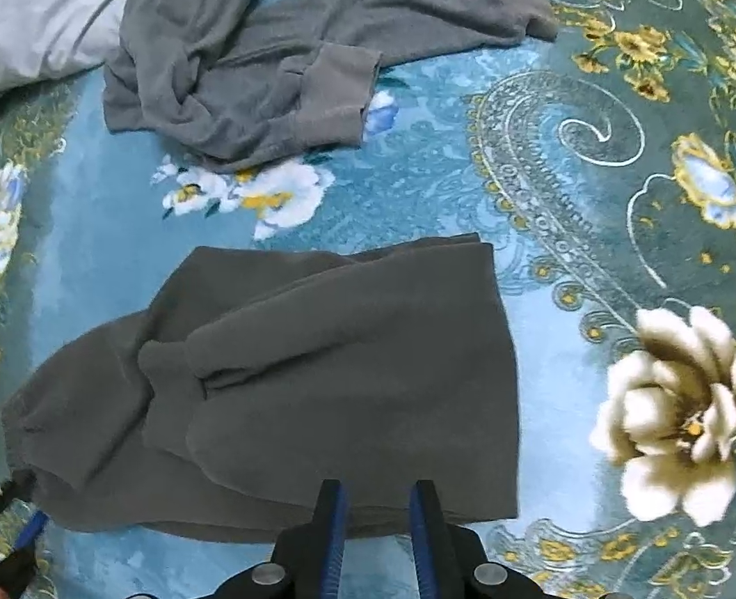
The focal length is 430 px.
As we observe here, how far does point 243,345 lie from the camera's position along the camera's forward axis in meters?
0.248

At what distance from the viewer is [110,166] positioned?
409 mm

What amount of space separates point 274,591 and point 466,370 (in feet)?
0.695

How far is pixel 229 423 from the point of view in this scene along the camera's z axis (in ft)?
0.813

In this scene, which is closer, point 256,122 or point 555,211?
point 555,211

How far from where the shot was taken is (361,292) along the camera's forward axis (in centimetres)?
25.4

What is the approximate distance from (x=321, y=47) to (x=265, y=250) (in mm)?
198

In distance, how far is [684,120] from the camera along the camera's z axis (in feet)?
0.928

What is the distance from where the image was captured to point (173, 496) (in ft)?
0.895

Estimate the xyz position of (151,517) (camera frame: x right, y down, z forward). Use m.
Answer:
(-0.173, 0.164, 0.274)

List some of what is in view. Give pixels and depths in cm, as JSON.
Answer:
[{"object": "floral blanket", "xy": [680, 202], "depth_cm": 27.2}, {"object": "unfolded grey hoodie", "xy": [239, 56], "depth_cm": 37.8}]

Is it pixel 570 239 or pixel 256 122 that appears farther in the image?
pixel 256 122

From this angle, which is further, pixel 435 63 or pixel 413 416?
pixel 435 63

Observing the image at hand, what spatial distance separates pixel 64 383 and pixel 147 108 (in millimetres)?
257

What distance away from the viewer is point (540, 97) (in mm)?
315

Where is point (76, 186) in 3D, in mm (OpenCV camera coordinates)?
(-345, -153, 418)

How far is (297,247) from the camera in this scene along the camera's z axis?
33.5cm

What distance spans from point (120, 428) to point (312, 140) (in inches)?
10.67
